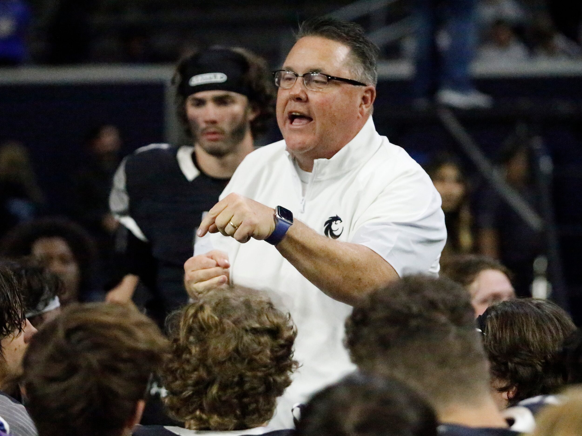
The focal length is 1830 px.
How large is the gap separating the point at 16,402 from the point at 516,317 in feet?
4.86

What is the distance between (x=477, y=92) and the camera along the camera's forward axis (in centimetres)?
1682

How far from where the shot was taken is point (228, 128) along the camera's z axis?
26.5 feet

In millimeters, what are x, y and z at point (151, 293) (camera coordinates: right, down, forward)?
(-637, 343, 8361)

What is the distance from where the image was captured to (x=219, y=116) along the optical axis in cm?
814

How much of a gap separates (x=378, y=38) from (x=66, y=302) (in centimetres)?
1170

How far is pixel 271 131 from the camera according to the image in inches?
658

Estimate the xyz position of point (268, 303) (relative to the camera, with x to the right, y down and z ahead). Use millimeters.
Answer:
(-59, 230, 4906)

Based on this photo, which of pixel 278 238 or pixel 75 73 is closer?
pixel 278 238

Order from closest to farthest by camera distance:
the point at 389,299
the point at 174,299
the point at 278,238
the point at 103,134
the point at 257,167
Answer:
1. the point at 389,299
2. the point at 278,238
3. the point at 257,167
4. the point at 174,299
5. the point at 103,134

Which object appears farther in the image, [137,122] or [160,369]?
[137,122]

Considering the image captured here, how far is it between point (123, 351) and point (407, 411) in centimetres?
93

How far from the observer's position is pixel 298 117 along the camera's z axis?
6148 mm

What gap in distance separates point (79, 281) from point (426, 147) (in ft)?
23.2

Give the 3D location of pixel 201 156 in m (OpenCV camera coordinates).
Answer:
(-0.40, -0.28, 8.27)

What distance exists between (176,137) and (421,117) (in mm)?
2444

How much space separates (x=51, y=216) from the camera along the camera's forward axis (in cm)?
1780

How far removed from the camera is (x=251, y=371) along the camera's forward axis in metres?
4.55

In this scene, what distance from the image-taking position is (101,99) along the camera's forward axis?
19.1 metres

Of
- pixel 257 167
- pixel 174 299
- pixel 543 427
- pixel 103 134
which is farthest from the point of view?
pixel 103 134

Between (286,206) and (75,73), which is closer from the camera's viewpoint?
(286,206)

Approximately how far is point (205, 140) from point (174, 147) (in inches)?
24.7

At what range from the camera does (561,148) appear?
17.1 metres
